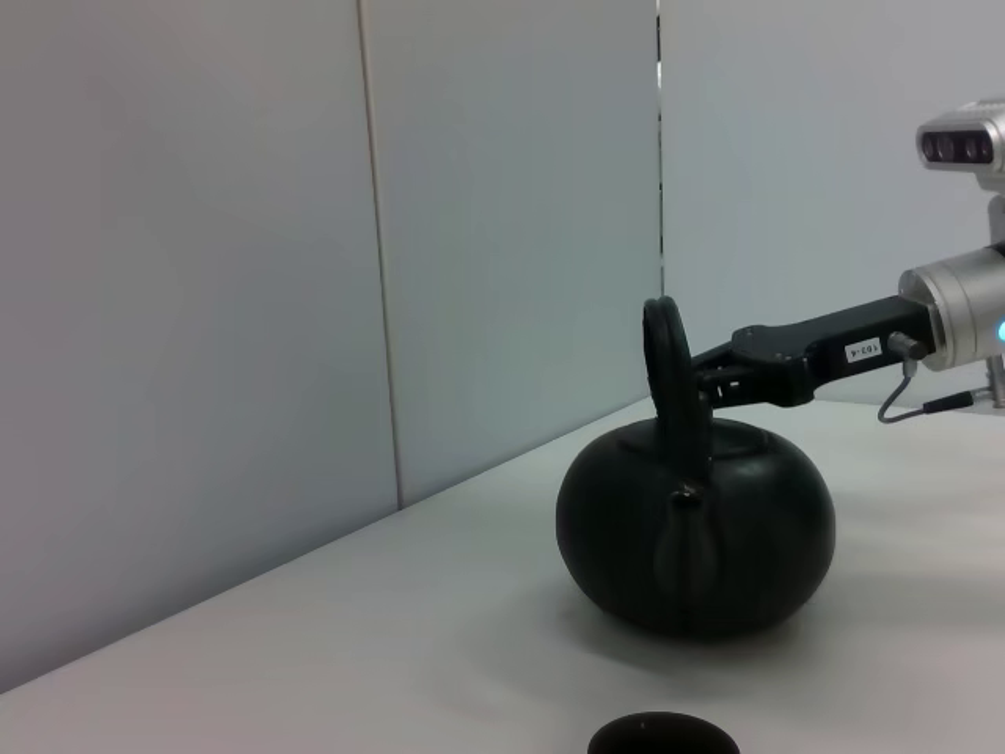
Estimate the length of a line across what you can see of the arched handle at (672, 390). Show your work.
Physical size ~ 1.9 cm
Edges: (652, 394), (695, 386)
Size in pixels = sqrt((695 - 652)**2 + (394 - 386)**2) = 44 px
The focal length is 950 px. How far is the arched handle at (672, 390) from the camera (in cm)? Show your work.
Depth = focal length * physical size / size in pixels = 950 * 1.9 / 44 = 41.0 cm
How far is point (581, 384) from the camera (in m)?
0.84
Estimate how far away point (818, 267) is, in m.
0.86
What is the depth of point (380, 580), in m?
0.55
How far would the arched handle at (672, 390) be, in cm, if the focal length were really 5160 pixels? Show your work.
Depth = focal length * physical size / size in pixels = 5160 * 1.9 / 44 = 222.8 cm
